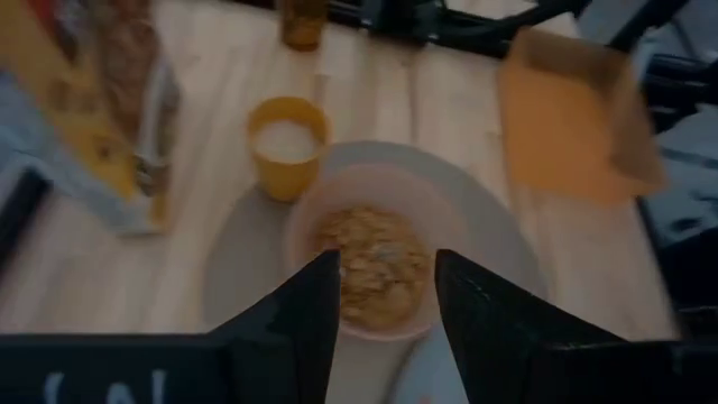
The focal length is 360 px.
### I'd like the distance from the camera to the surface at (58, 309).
0.322 m

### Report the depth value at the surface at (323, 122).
0.352 m

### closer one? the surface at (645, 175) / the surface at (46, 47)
The surface at (46, 47)

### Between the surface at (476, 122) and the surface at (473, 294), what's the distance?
0.494 m

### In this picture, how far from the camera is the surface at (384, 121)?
0.496 m

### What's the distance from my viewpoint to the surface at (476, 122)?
0.530 m

